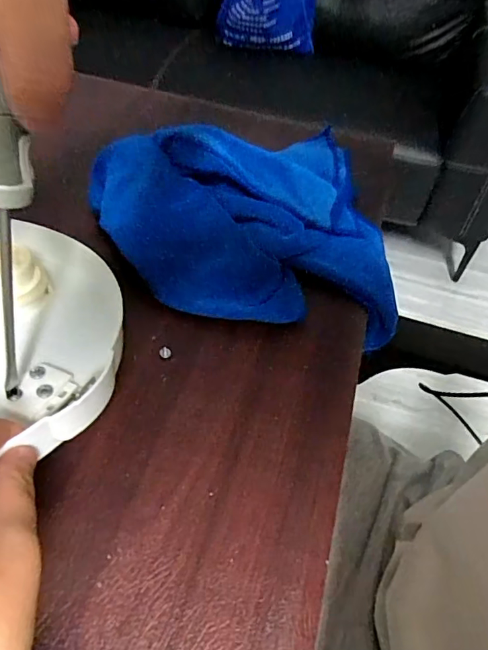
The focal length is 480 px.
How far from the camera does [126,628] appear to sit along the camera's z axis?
216 mm

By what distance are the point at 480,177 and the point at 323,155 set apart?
106.7 cm

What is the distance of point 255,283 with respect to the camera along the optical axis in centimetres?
33.6

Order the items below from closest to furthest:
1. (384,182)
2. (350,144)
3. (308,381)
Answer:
(308,381)
(350,144)
(384,182)

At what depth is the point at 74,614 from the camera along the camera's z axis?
21.7 centimetres

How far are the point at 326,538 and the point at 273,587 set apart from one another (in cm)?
3.7

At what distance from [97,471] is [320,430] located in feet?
0.424

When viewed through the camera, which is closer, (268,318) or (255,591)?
(255,591)

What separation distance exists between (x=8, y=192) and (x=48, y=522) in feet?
0.532

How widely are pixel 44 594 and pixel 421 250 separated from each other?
157.6 centimetres

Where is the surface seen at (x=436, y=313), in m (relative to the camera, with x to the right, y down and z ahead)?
(0.601, -0.035, 1.502)

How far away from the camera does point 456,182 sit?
131.4cm

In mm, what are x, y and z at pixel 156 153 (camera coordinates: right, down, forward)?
(-67, -132, 370)

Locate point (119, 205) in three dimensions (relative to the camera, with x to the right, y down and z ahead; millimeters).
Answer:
(-92, -89, 356)

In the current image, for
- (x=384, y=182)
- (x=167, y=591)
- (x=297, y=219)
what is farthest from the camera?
(x=384, y=182)

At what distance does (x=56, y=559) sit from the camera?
231 millimetres

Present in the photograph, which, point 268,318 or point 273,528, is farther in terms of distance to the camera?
point 268,318

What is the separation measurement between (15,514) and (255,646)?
0.126 m

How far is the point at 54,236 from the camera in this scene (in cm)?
32.4

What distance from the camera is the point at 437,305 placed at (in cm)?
151.1

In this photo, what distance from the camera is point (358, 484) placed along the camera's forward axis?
47.1 cm

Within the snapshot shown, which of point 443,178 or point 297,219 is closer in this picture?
point 297,219

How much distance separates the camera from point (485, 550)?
28.4 cm
